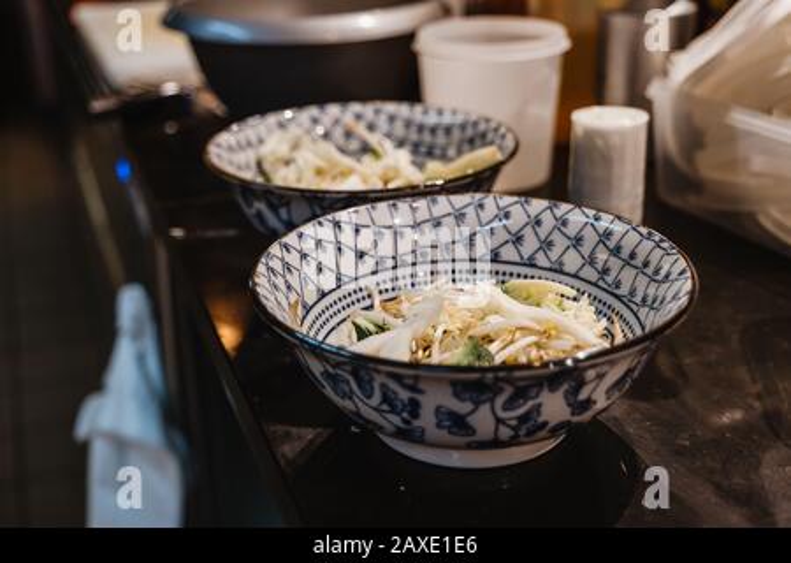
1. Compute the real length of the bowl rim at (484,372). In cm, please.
19.5 cm
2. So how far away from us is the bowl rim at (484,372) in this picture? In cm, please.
71.9 cm
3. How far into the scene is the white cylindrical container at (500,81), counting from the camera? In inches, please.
41.6 in
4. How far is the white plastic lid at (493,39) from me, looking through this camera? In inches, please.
44.5 in
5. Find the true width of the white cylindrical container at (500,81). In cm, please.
12.5 cm
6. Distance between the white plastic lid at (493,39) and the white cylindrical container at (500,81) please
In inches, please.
3.3 in
